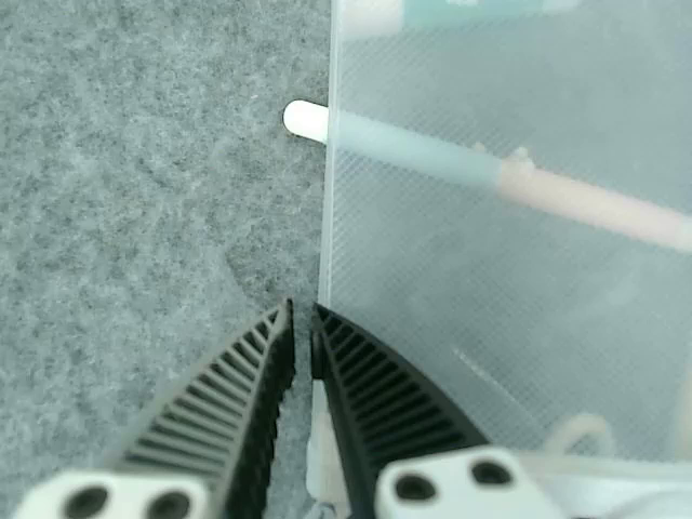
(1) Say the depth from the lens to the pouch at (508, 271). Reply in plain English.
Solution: Measured from the camera, the pouch at (508, 271) is 154 mm away.
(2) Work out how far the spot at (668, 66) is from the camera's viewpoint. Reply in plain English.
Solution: The camera is separated from the spot at (668, 66) by 150 mm.
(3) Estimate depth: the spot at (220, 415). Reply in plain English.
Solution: The depth of the spot at (220, 415) is 92 mm.
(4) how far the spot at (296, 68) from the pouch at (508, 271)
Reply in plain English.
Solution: Going straight from the spot at (296, 68) to the pouch at (508, 271) covers 105 mm.
